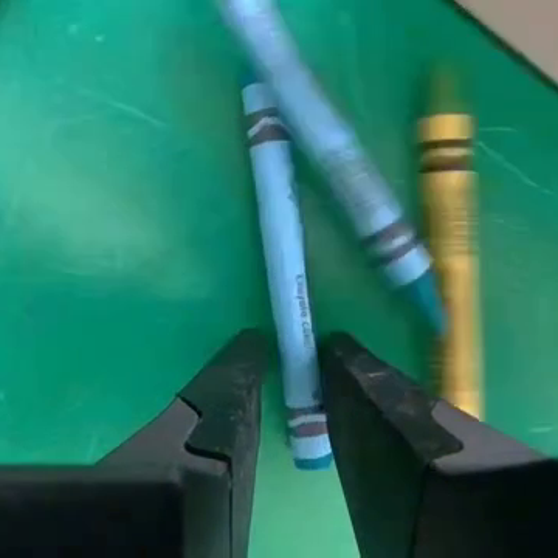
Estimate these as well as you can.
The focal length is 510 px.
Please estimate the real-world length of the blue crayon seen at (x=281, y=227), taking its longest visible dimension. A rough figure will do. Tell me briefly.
Roughly 80 millimetres.

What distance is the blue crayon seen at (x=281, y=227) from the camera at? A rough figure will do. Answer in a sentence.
It's about 102 millimetres away.

